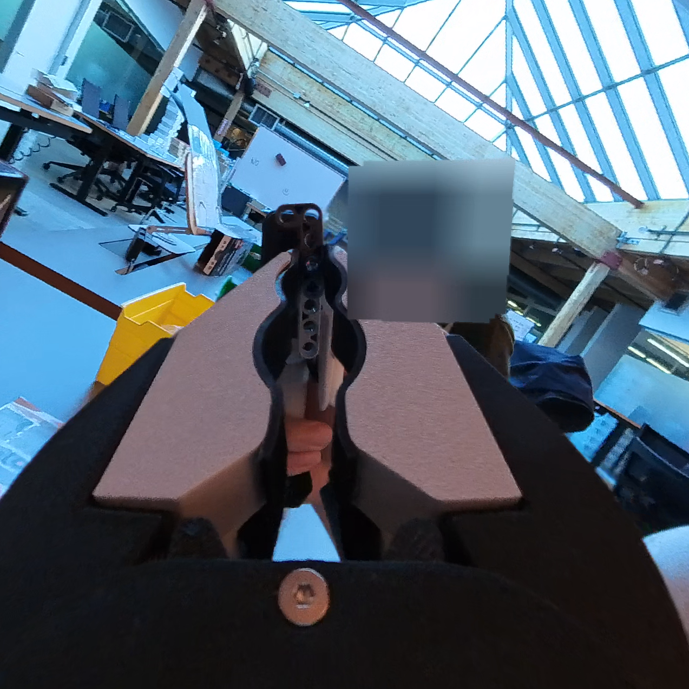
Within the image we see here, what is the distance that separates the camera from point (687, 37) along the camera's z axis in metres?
4.290

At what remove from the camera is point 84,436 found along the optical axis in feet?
0.240

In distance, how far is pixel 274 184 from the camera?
3785 millimetres

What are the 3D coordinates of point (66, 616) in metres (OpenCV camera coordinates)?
(-0.031, 0.030, 0.051)

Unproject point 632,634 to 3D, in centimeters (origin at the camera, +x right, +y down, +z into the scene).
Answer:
(3.2, 3.2, 5.7)

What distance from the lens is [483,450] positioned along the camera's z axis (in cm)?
7.5

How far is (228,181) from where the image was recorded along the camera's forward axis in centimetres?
379.3

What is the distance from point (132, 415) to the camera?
0.077 meters

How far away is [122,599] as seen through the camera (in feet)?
0.172

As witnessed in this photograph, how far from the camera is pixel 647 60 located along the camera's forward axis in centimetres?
482.5

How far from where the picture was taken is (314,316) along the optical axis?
0.147 meters

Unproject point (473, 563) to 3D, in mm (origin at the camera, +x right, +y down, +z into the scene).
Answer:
(16, 27, 62)
